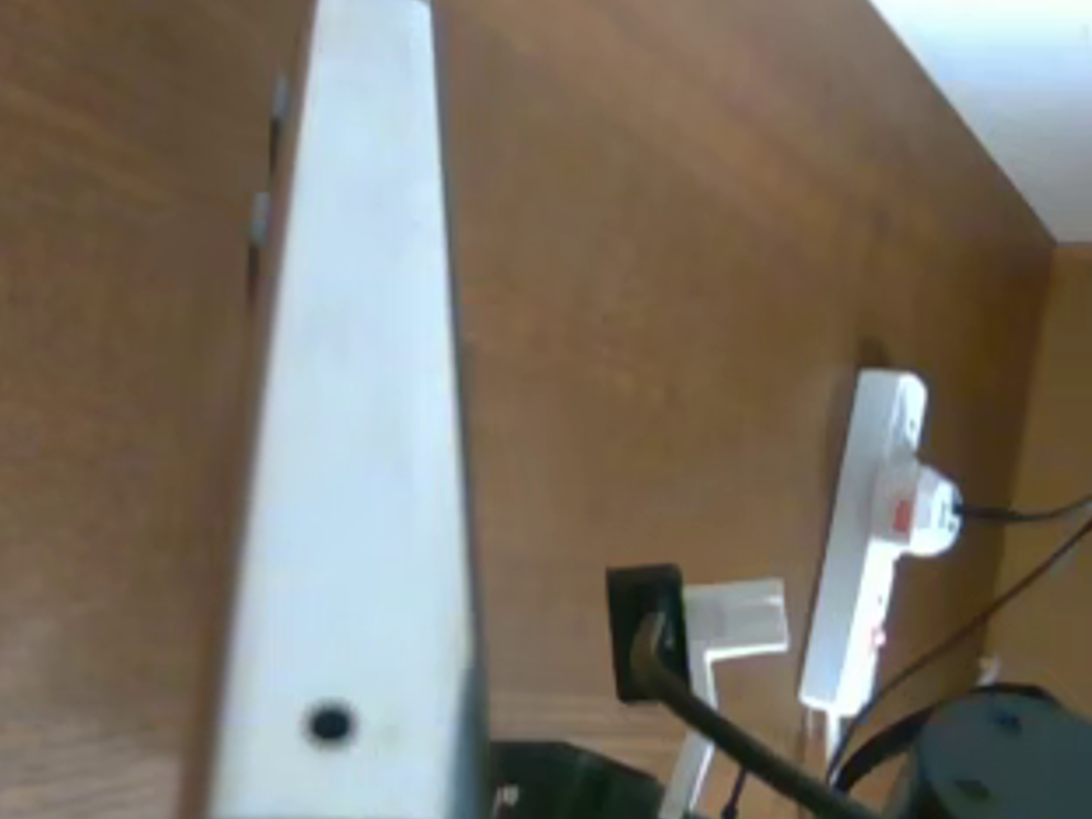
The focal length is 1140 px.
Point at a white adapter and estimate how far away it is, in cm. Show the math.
Position in the image: (894, 516)
Opposite edges: (857, 713), (921, 383)
Size in pixels = sqrt((921 - 857)^2 + (713 - 383)^2) = 336 px
Actual size ≈ 20.5 cm
Depth = focal length * actual size / size in pixels = 1140 * 20.5 / 336 = 69.6 cm
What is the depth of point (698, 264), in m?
0.521
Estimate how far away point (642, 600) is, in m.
0.349
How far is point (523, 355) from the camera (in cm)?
43.2
